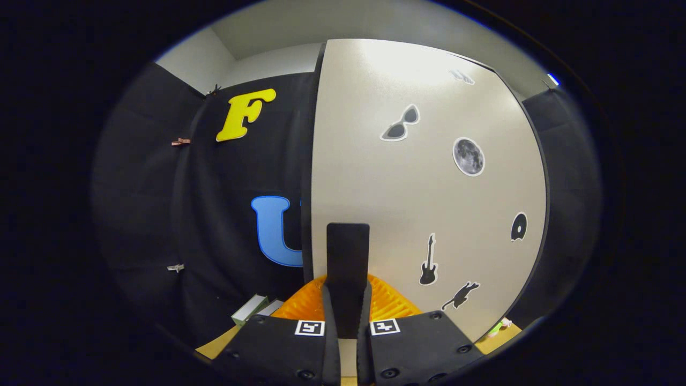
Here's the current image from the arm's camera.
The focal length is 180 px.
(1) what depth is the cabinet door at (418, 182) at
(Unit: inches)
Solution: Close to 5.7 inches.
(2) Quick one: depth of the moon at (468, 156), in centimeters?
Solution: Estimated at 14.6 centimeters.
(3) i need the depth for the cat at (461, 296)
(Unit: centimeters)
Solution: Depth: 14.1 centimeters.
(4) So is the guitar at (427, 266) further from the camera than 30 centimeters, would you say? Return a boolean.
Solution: False
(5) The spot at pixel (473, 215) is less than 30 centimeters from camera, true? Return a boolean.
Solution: True
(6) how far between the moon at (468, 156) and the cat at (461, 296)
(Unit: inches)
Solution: Best guess: 7.1 inches.
